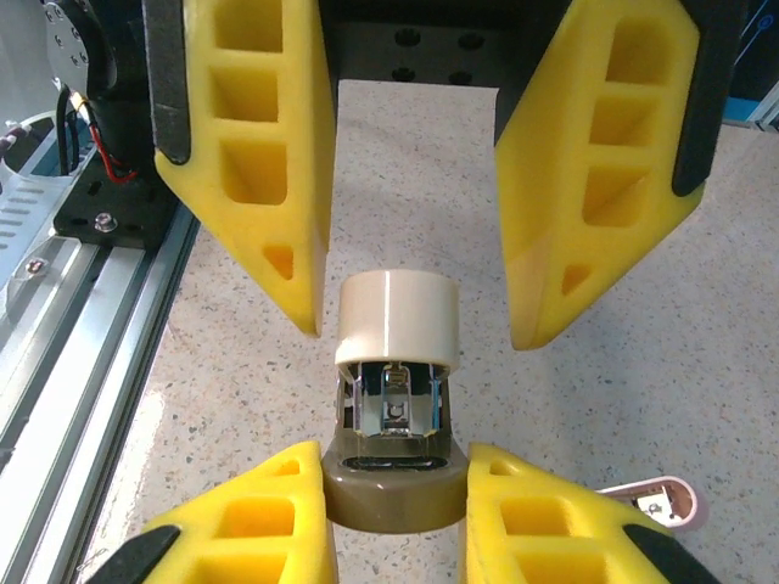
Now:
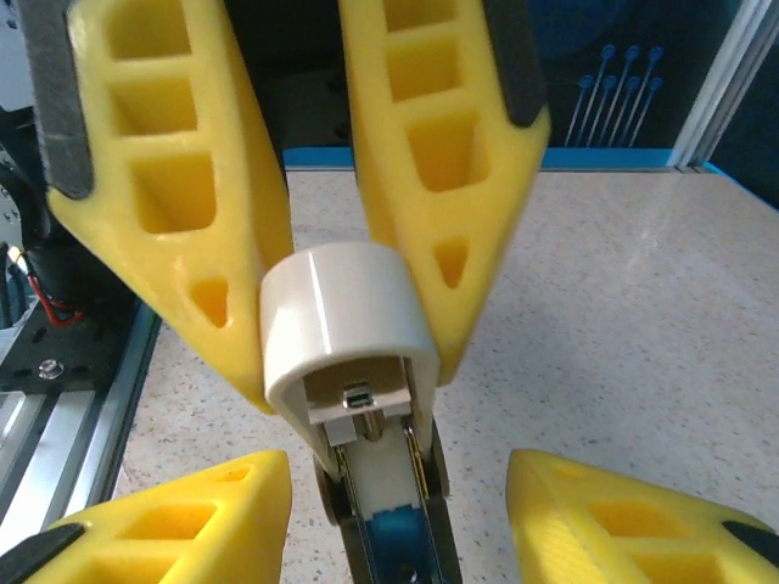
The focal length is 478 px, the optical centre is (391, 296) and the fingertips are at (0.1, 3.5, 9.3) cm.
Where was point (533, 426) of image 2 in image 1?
[555, 357]
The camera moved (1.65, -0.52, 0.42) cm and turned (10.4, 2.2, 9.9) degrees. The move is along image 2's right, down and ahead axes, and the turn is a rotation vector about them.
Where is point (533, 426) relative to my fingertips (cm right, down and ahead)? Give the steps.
In image 1: (555, 357)
Lens distortion: small
Without the rotation = (555, 357) rotated by (-10.4, -2.2, -9.9) degrees = (556, 418)
Shift in x = 556 - 533 = 23 px
Pixels from centre = 556 - 391 = 165 px
Depth = (focal length · move right - pixels from centre · move ahead) / shift = (478 · 1.65 - 165 · 0.42) / 23 = (788.7 - 69.3) / 23 = 719.4 / 23 = 31.3 cm
Right of the camera = (x - centre x) · depth / focal length = (533 - 391) · 31.3 / 478 = 9.3 cm
Down from the camera = (y - centre y) · depth / focal length = (426 - 296) · 31.3 / 478 = 8.5 cm
From the fingertips = (right, down, depth) - fingertips = (9.3, 8.5, 31.3) - (0.1, 3.5, 9.3) = (9.2, 5.0, 22.0) cm
Is that point where the fingertips would close? no
